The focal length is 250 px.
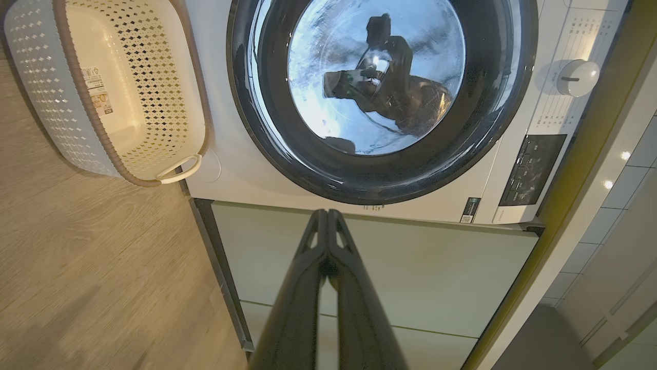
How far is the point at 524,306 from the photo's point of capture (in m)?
0.565

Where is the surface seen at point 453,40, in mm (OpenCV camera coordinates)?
(197, -218, 386)

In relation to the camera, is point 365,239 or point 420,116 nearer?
point 420,116

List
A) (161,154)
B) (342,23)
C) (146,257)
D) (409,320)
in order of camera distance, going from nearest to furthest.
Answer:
(342,23), (161,154), (146,257), (409,320)

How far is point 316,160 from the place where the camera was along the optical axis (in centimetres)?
48.8

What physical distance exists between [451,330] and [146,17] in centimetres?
99.8

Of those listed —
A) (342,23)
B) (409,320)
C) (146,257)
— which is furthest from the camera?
(409,320)

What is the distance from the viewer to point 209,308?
80.5 cm

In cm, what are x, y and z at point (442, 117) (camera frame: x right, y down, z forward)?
(19.9, -10.7, 43.5)

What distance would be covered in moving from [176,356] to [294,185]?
1.921ft

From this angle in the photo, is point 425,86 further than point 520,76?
Yes

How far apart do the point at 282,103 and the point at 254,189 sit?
22.3 centimetres

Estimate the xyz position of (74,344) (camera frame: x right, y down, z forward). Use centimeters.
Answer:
(-43.7, 28.3, 40.3)

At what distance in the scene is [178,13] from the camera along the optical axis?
0.414 metres

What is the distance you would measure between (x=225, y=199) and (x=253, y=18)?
40.6 cm

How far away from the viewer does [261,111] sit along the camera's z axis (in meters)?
0.449

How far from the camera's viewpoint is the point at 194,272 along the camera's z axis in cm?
72.3

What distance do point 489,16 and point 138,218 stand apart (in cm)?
72.3

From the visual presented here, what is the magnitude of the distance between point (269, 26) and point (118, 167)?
0.305m

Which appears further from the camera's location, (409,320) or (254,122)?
(409,320)

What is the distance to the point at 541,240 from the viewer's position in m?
0.517

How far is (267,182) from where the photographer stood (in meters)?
0.568

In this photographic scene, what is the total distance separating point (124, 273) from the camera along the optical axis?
499 millimetres
